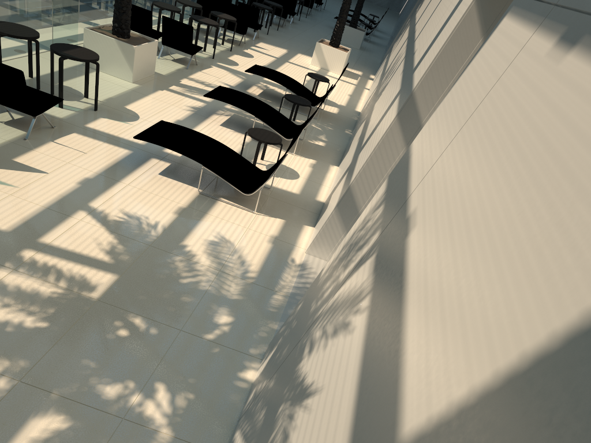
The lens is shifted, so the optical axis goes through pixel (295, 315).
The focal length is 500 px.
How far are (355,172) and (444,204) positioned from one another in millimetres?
4118

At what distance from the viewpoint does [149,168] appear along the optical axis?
7014 mm

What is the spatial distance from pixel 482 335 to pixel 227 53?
14.4 meters

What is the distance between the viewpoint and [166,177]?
694cm

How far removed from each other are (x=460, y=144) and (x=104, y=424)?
9.82 ft

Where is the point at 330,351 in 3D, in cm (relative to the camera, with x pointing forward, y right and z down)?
(249, 18, 18)

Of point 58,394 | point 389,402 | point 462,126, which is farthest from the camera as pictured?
point 58,394

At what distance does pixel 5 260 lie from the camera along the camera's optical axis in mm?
4721

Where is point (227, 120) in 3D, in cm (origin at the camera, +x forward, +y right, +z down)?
(943, -128, -365)

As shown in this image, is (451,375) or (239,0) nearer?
(451,375)

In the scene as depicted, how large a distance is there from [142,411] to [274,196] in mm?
4460

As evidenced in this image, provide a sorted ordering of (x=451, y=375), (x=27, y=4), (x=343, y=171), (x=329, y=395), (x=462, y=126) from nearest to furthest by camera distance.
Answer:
1. (x=451, y=375)
2. (x=329, y=395)
3. (x=462, y=126)
4. (x=343, y=171)
5. (x=27, y=4)

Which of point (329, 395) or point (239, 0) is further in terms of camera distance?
point (239, 0)

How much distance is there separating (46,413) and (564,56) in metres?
3.66

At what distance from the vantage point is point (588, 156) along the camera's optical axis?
1214mm

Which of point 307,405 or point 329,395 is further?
point 307,405

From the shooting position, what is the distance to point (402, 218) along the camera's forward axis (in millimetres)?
2595

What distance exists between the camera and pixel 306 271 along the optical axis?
240 inches

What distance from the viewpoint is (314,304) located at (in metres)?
3.65

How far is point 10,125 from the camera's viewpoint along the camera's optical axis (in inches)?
268

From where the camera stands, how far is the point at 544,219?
4.08ft

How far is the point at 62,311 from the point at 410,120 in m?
3.93

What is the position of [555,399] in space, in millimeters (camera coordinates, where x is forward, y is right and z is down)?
(873, 451, 147)
